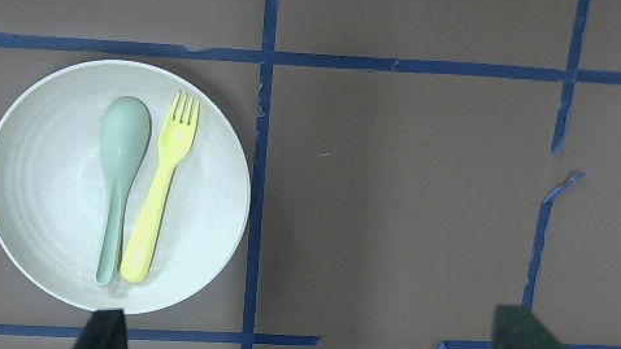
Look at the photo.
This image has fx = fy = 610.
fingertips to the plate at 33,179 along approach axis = 31 cm
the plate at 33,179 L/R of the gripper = left
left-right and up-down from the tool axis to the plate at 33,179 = left by 20 cm and down by 3 cm
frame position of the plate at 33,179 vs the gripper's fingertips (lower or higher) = higher
